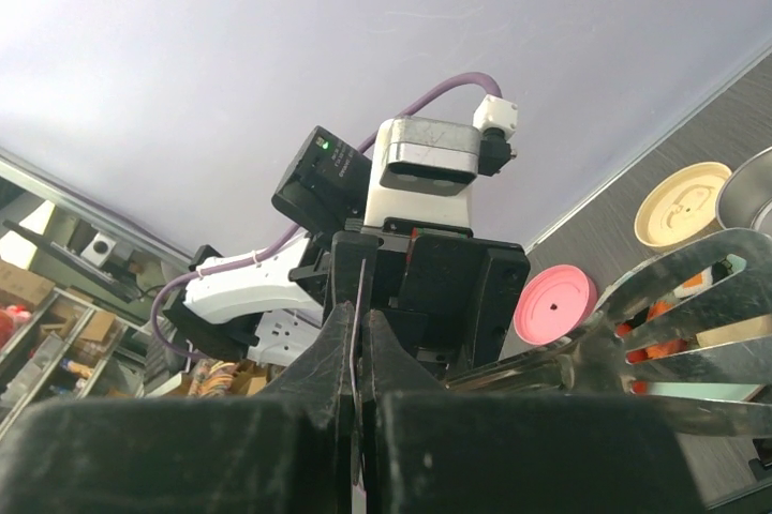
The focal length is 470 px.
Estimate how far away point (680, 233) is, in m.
0.528
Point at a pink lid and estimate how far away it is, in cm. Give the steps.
Pixel: (557, 302)
Edges: (519, 334), (584, 275)
Apparent span = sqrt((584 - 519)^2 + (334 - 275)^2) = 88 px
True span: about 12.0 cm
Depth = focal length * true span / apparent span = 470 * 12.0 / 88 = 64.1 cm
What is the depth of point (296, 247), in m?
0.430
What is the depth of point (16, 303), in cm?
356.5
